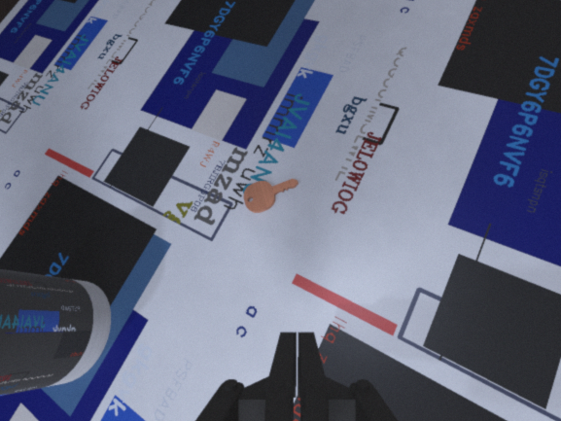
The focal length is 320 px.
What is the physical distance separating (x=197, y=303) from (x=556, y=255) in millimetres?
213

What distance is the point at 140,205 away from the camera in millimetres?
259

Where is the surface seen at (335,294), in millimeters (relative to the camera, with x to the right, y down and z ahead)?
(34, 50, 194)

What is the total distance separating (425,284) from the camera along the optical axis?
0.181 metres

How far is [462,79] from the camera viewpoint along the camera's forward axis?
0.214 metres

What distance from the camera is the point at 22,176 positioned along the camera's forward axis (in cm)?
30.9

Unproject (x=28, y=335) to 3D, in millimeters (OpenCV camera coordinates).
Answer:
(-132, 66, 180)

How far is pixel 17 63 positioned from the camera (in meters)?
0.373

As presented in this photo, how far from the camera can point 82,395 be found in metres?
0.222

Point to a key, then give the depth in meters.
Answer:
(264, 194), 0.226 meters

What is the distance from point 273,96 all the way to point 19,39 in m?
0.340

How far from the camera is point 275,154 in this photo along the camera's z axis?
238 millimetres

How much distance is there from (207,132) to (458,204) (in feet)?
0.626

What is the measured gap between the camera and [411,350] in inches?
6.81

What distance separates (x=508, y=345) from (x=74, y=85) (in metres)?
0.412
